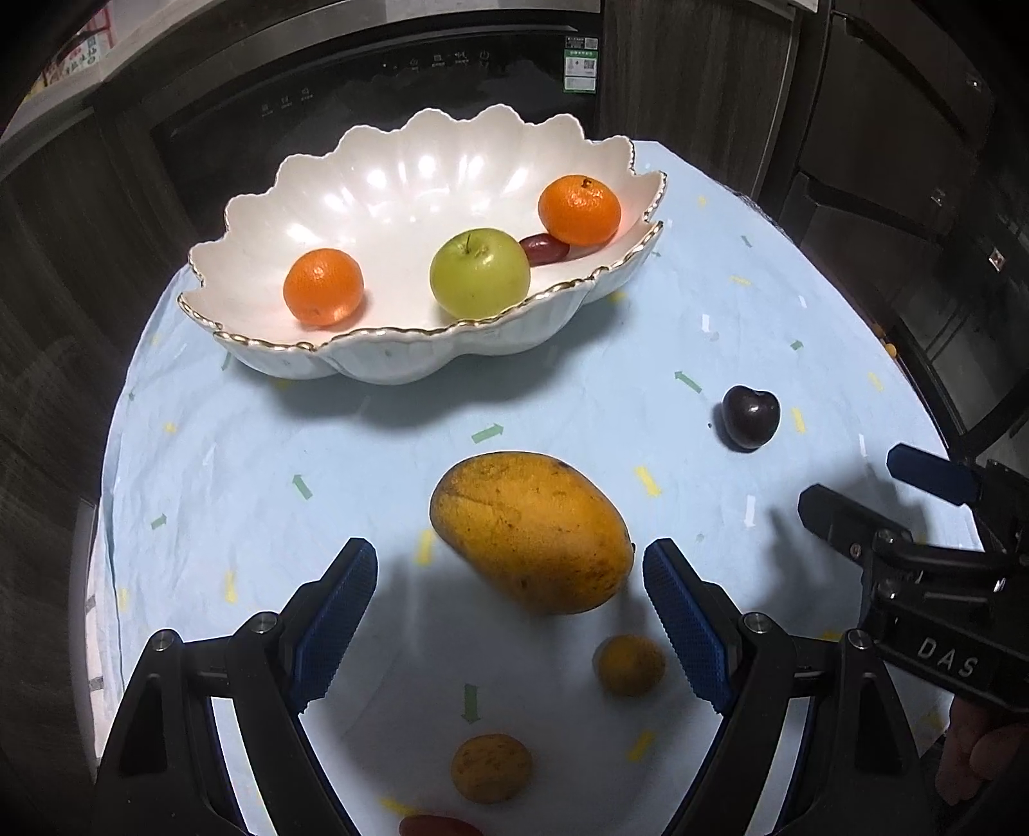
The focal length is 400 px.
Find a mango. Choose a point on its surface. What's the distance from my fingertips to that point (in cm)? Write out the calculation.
Where the fingertips would meet: pixel (508, 540), depth ≈ 13.1 cm
Mango: pixel (523, 517), depth ≈ 12.1 cm
Forward = object depth − fingertip depth = 12.1 − 13.1 = -1.0 cm
Right of the fingertips ≈ 0.5 cm
Down from the fingertips ≈ -1.0 cm
Distance = √(forward² + right² + down²) = √((-1.0)² + 0.5² + (-1.0)²) = 1.5 cm
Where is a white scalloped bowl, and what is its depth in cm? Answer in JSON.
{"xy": [384, 199], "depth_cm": 26.3}
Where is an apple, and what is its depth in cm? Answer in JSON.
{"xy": [480, 271], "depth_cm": 16.4}
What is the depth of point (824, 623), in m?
0.117
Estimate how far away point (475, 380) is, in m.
0.189
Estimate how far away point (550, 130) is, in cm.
23.5
